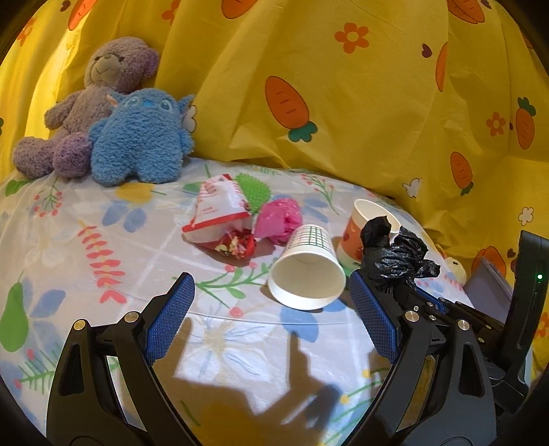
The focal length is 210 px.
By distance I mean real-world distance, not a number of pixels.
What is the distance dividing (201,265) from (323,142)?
376mm

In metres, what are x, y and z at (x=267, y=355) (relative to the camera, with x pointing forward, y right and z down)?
(0.145, -0.004, 0.112)

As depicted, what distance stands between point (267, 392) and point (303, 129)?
1.541 feet

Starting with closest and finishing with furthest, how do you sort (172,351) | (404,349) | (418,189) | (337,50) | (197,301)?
(404,349) → (172,351) → (197,301) → (337,50) → (418,189)

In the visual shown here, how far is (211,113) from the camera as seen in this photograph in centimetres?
32.2

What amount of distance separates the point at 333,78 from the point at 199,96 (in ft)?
0.905

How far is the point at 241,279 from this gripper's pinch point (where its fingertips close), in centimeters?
8.7

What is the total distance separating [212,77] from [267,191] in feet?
0.737

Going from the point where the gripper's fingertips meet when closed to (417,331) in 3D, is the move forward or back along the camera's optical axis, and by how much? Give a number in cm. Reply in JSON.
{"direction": "back", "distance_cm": 7.5}

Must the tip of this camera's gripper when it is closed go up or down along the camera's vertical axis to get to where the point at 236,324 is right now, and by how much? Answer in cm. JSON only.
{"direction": "down", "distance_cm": 5.7}

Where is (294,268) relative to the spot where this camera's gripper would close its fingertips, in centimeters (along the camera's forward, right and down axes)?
(4.8, 2.0, 0.8)

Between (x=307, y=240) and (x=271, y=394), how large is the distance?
136mm

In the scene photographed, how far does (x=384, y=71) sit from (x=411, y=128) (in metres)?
0.130

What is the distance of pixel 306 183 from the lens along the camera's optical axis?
1.382 ft

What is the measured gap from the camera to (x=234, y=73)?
10.87 inches

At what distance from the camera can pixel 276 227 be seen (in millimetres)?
218

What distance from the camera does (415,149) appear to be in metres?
0.348

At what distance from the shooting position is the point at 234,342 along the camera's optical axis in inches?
5.83

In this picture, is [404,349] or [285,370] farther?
[285,370]

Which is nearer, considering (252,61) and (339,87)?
(252,61)

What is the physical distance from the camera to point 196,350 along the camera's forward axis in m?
0.132

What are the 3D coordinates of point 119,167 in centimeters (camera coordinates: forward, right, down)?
(25.1, -23.4, -7.8)

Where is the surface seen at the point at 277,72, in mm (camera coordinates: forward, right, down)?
(348, 11, -297)

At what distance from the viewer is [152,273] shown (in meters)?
0.177

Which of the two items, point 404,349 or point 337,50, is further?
point 337,50

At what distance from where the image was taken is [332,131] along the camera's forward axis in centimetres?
42.1

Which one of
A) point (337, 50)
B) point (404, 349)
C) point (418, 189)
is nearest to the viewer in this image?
point (404, 349)
